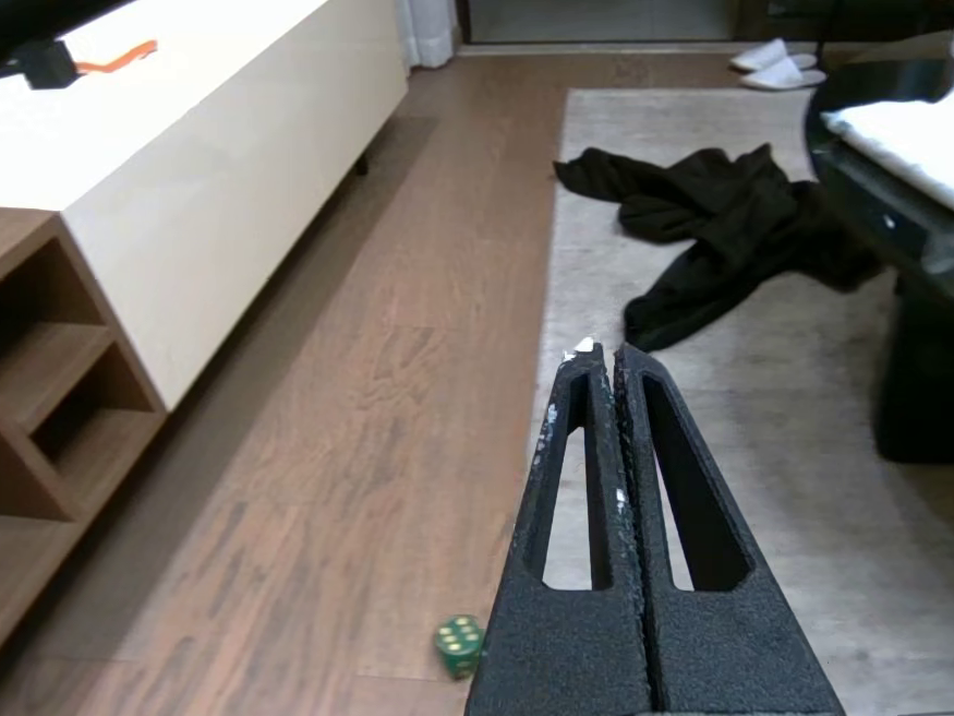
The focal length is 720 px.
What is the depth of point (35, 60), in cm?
93.4
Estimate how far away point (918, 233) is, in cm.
60.1
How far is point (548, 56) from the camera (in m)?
2.188
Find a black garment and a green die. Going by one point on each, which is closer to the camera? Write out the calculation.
Black garment: pixel (722, 218), depth ≈ 126.8 cm
Green die: pixel (459, 645), depth ≈ 74.4 cm
Depths: 74.4 < 126.8
Closer to the camera: green die
